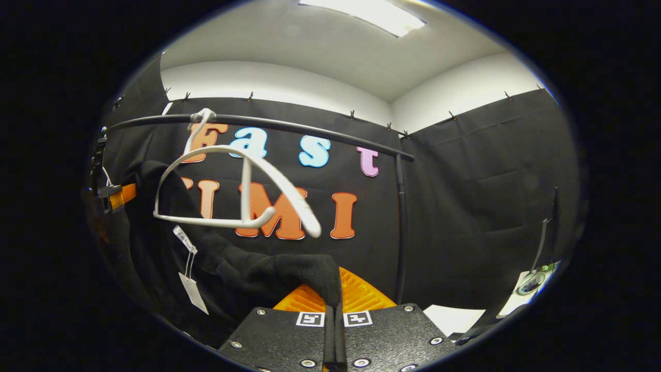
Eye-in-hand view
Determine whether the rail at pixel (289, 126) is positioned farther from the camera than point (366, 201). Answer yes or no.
no
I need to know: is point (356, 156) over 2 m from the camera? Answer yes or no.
no
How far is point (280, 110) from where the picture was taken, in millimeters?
about 1236 mm
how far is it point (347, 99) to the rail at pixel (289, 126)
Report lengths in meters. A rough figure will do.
about 2.56 m
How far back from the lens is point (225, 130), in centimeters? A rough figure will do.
about 93 cm
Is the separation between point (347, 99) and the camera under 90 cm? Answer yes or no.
no
